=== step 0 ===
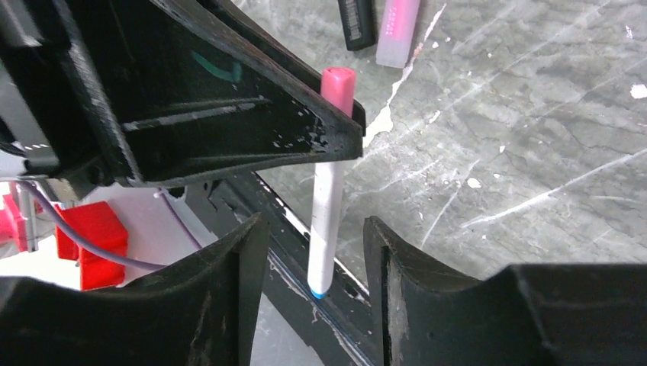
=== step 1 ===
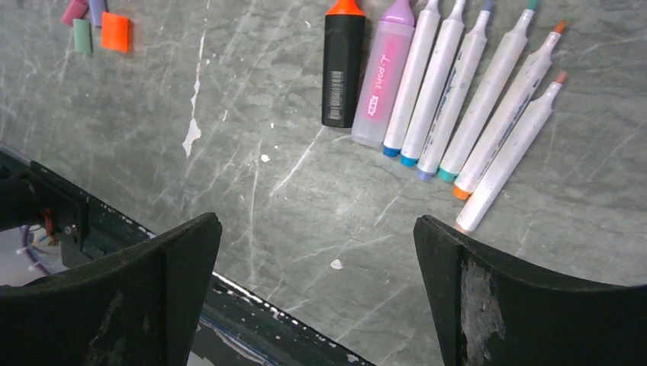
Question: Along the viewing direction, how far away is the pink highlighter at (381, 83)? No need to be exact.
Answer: 213 millimeters

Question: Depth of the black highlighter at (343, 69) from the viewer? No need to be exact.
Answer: 221 millimeters

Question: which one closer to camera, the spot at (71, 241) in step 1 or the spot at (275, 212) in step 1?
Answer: the spot at (275, 212) in step 1

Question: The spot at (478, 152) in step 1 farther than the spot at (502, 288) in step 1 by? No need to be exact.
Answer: 128 millimeters

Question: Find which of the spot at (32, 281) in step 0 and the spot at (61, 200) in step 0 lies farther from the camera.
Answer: the spot at (61, 200) in step 0

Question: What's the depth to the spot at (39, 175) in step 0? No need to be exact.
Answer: 102 millimeters

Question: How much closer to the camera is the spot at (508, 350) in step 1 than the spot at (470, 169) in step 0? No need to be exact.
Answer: 151 millimeters

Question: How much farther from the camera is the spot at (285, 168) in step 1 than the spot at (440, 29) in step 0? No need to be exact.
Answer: 56 millimeters

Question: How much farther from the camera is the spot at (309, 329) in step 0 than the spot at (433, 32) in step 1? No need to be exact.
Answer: 145 millimeters

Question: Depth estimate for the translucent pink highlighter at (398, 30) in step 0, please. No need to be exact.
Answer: 219 millimeters

